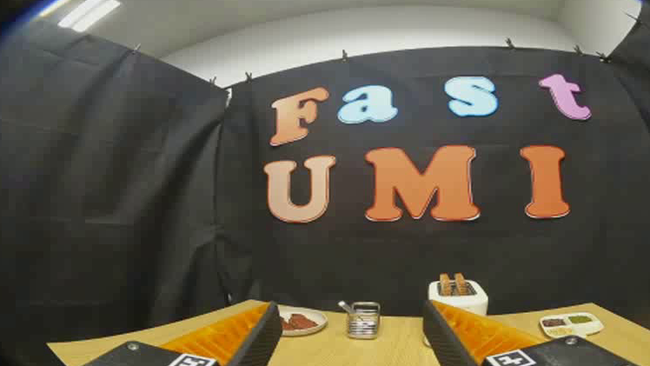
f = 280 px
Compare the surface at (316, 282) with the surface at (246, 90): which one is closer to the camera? The surface at (316, 282).
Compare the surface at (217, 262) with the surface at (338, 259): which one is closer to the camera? The surface at (338, 259).
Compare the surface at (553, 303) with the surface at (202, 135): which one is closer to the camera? The surface at (553, 303).
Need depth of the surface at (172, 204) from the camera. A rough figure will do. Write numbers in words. Thirty-seven inches.
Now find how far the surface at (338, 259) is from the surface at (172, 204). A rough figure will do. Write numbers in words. Twenty-five inches.
